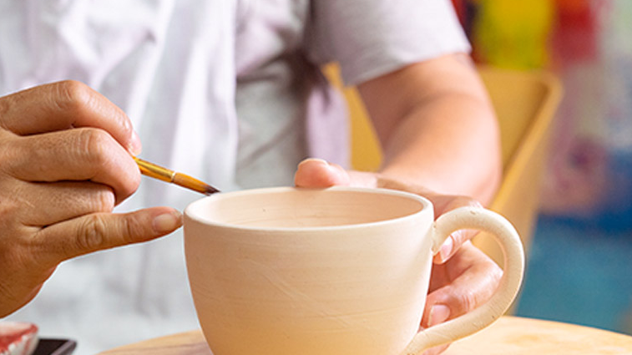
Question: I want to know how far the unglazed pottery cup at (328, 286) is from the camera.
A) 1002 millimeters
B) 562 millimeters
Answer: B

